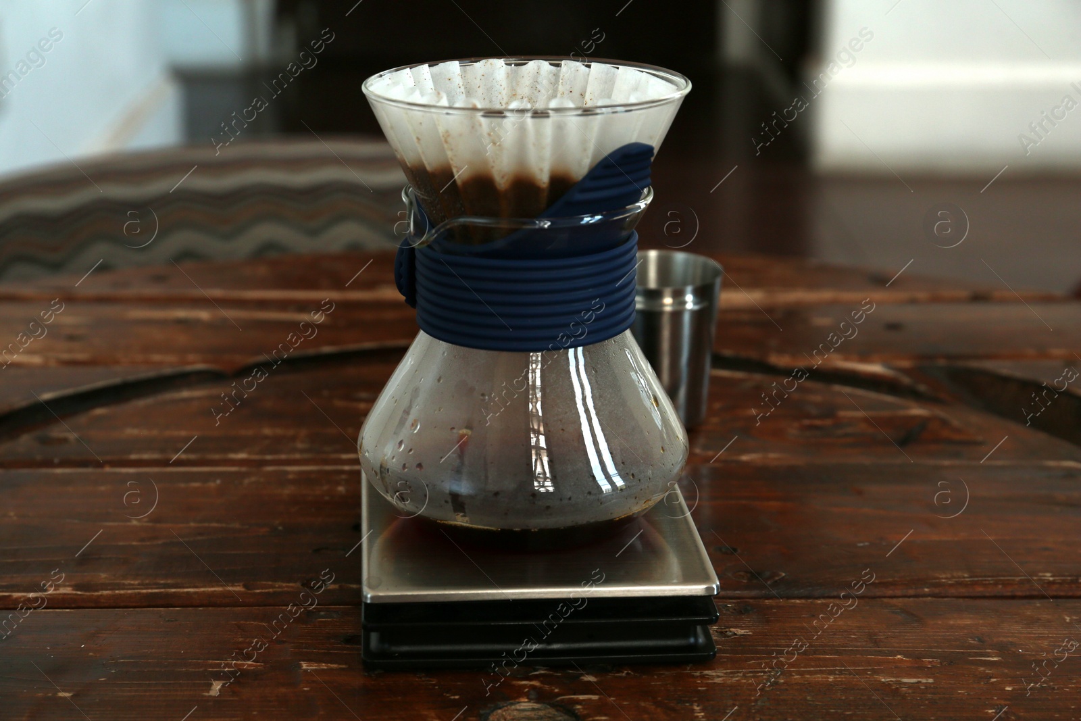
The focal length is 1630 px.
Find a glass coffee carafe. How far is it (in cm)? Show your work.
Position in the image: (502, 365)
Edges: (519, 63), (528, 542)
Apparent size = √((528 - 519)² + (542 - 63)²) = 479 px
Physical size ≈ 19.1 cm
Depth = focal length · physical size / apparent size = 1630 · 19.1 / 479 = 65.0 cm
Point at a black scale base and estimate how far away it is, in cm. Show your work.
Position in the image: (538, 632)
Edges: (363, 638), (713, 622)
Apparent size = √((713 - 363)² + (638 - 622)²) = 350 px
Physical size ≈ 13.9 cm
Depth = focal length · physical size / apparent size = 1630 · 13.9 / 350 = 64.7 cm
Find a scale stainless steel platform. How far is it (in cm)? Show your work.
Position in the image: (536, 597)
Edges: (365, 594), (715, 594)
Apparent size = 715 - 365 = 350 px
Physical size ≈ 13.9 cm
Depth = focal length · physical size / apparent size = 1630 · 13.9 / 350 = 64.7 cm
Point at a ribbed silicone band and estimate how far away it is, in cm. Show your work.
Position in the image: (523, 299)
Edges: (407, 296), (634, 299)
Apparent size = √((634 - 407)² + (299 - 296)²) = 227 px
Physical size ≈ 8.9 cm
Depth = focal length · physical size / apparent size = 1630 · 8.9 / 227 = 63.9 cm
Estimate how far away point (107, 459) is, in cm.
82.3
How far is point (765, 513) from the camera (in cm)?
76.5
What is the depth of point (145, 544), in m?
0.731
